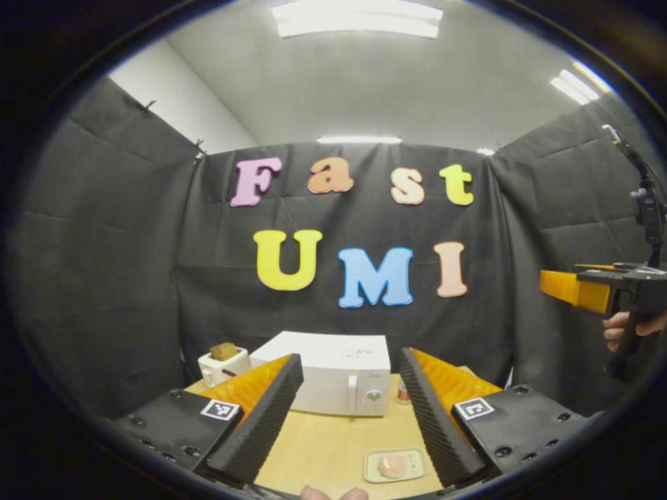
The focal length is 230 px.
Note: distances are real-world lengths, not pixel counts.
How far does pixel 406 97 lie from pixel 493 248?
218.6cm

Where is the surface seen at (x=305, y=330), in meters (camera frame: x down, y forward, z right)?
(0.449, 1.027, -0.145)

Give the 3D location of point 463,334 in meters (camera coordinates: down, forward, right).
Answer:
(0.519, 0.964, 0.694)

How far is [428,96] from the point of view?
5.767 feet

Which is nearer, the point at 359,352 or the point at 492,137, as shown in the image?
the point at 359,352

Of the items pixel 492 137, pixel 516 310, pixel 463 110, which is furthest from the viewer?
pixel 492 137

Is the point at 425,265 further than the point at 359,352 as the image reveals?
Yes

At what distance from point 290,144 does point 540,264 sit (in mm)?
1641

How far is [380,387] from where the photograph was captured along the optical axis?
0.521 meters

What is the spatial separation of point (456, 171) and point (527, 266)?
78.0cm

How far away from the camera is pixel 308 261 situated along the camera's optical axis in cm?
108.3

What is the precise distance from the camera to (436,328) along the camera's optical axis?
39.15 inches

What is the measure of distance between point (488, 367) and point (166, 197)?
7.018 feet

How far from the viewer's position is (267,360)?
586 millimetres

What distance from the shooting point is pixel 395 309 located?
1040mm

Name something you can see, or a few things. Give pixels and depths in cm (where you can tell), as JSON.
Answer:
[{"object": "brown slice", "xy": [223, 351], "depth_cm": 72.4}, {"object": "white box-shaped microwave oven", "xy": [339, 375], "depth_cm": 54.6}, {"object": "light wooden desk", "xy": [328, 444]}]

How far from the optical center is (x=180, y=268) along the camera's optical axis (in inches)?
41.55

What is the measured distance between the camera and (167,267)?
3.220 ft
